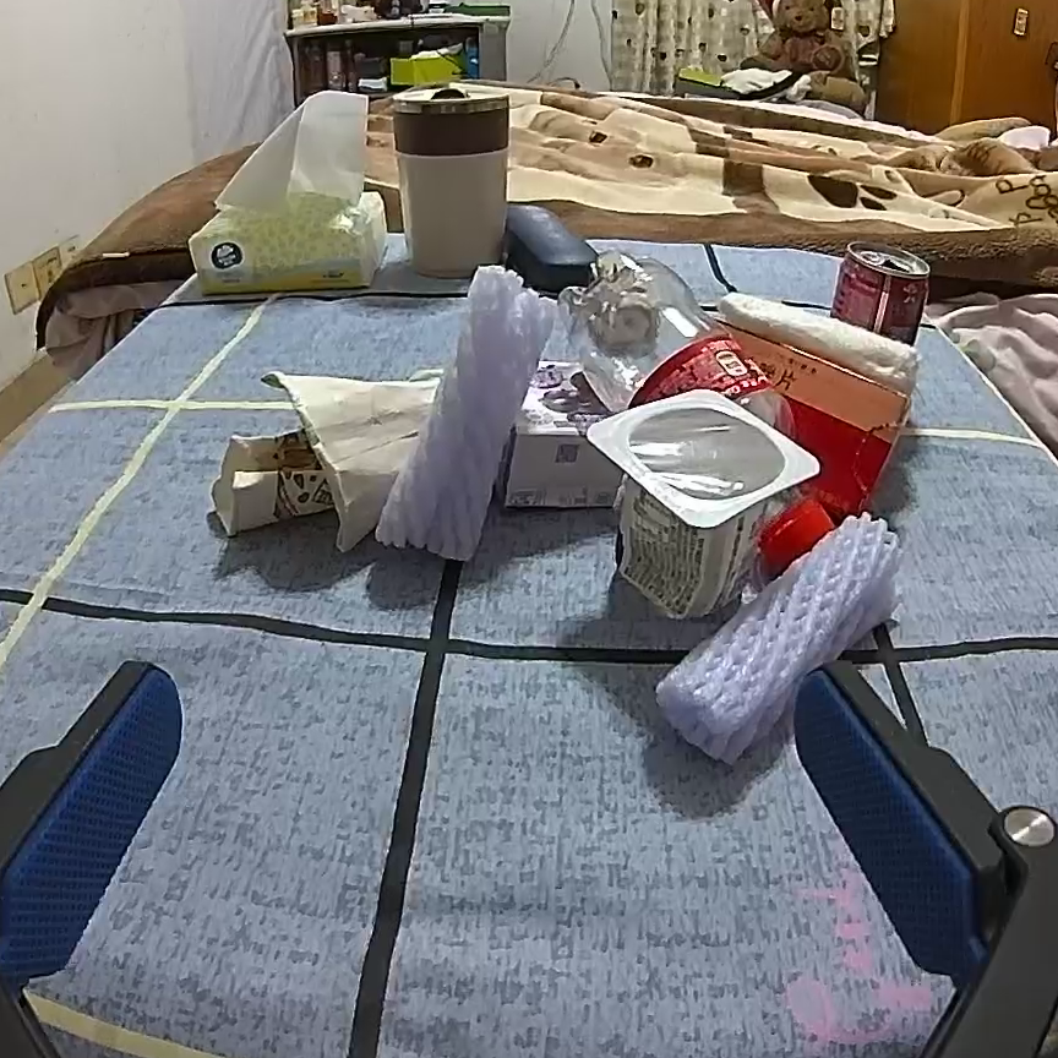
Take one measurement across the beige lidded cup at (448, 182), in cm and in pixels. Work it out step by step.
True span ≈ 7.9 cm
Endpoints: (399, 188), (507, 177)
Span in pixels = √((507 − 399)² + (188 − 177)²) = 109 px
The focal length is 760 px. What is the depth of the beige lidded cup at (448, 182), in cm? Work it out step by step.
Distance from the camera = focal length × true span / span in pixels = 760 × 7.9 / 109 = 55.1 cm
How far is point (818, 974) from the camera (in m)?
0.143
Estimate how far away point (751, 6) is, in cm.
230.1
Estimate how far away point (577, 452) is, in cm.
29.6
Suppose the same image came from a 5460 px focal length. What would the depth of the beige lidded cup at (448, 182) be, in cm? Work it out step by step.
Distance from the camera = focal length × true span / span in pixels = 5460 × 7.9 / 109 = 395.7 cm
